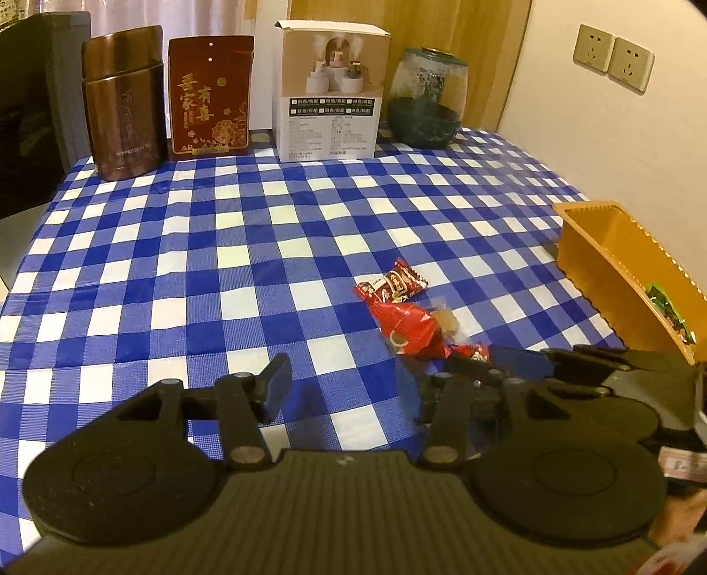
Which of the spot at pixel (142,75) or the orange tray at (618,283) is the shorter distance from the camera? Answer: The orange tray at (618,283).
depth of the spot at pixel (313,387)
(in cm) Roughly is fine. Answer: 20 cm.
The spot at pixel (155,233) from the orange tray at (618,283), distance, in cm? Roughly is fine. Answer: 45 cm.
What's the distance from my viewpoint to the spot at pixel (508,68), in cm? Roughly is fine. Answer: 55 cm.
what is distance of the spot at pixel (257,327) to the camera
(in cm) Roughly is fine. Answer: 22 cm.
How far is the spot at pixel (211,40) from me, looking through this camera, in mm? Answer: 289 mm.
